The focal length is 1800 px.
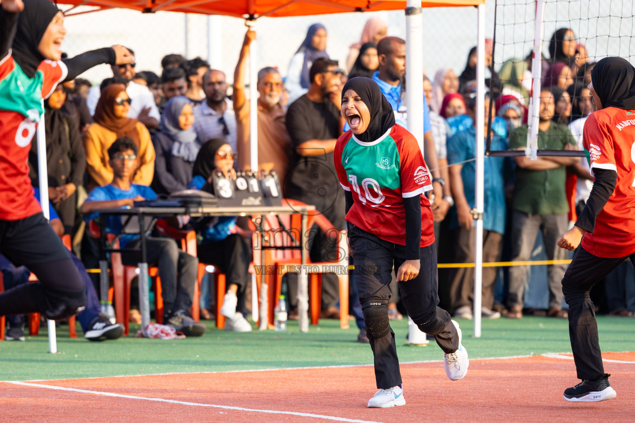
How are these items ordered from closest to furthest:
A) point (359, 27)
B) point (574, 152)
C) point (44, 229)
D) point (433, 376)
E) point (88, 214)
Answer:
point (44, 229) → point (433, 376) → point (574, 152) → point (88, 214) → point (359, 27)

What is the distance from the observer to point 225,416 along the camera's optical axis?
1001 centimetres

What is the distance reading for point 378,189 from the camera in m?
11.0

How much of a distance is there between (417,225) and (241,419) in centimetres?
176

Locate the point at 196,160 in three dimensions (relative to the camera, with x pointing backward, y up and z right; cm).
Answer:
(-2105, 60, -141)

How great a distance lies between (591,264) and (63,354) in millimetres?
6776

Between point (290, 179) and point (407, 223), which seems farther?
point (290, 179)

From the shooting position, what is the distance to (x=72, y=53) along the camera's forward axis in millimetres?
35937

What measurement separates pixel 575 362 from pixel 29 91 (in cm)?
363

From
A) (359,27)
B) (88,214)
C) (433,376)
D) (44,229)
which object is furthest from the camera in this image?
(359,27)

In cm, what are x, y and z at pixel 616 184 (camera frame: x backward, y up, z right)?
(-1036, 15, 171)

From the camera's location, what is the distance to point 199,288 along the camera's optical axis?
2062 centimetres

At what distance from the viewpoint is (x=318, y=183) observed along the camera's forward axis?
21.0 meters

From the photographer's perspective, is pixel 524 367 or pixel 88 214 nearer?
pixel 524 367

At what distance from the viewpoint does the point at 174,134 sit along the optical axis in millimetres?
21906

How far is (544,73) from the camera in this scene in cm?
2620

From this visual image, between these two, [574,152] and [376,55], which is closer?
[574,152]

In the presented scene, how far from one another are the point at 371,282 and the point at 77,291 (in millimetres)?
1936

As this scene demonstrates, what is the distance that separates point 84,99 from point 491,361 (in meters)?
9.21

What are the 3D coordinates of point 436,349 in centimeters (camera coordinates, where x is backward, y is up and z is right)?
(-1677, -128, 110)

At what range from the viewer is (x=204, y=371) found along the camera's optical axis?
555 inches

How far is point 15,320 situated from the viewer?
59.5 ft

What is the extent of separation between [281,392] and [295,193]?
9224mm
